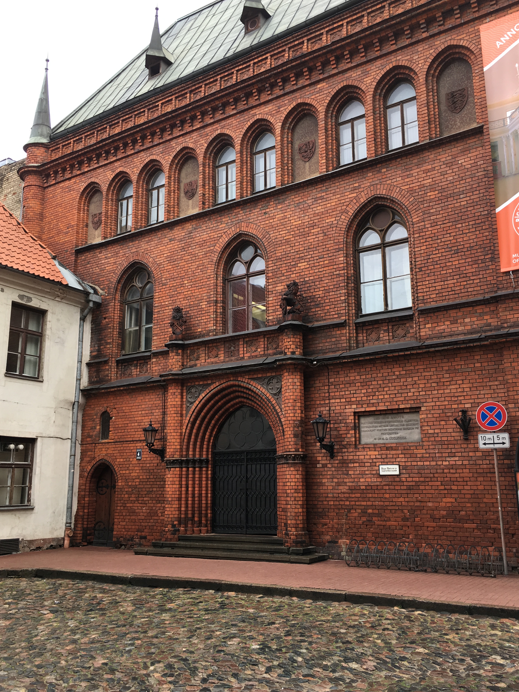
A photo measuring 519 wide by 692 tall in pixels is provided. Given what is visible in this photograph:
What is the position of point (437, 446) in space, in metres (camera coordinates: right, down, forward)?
(3.30, 1.86, 11.80)

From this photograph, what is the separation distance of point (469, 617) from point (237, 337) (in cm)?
858

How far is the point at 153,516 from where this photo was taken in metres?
15.5

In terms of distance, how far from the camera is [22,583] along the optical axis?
1112 cm

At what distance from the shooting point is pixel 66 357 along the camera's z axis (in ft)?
57.0

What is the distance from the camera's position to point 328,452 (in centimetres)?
1302

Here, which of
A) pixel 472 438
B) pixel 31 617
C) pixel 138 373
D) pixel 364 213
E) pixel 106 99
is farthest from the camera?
pixel 106 99

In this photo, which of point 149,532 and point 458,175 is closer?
point 458,175

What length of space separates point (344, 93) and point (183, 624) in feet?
38.8

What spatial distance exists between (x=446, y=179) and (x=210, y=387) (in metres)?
6.88

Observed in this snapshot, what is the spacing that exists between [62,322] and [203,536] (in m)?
7.15

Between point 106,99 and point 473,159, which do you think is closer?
point 473,159

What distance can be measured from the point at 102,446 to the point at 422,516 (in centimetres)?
894

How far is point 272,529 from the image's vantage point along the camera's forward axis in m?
13.8

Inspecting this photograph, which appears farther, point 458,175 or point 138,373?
point 138,373

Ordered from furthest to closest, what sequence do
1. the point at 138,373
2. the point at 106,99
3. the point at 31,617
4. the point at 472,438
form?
the point at 106,99 > the point at 138,373 > the point at 472,438 > the point at 31,617

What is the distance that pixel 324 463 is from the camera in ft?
42.9

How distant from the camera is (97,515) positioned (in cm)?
1705

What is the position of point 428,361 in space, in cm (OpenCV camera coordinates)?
(323, 30, 1212)

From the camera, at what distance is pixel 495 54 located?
1209 cm

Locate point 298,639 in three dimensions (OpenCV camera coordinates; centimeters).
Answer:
(41, 310, 673)

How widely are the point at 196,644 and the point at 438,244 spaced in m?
8.81

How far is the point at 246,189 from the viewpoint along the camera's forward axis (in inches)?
623
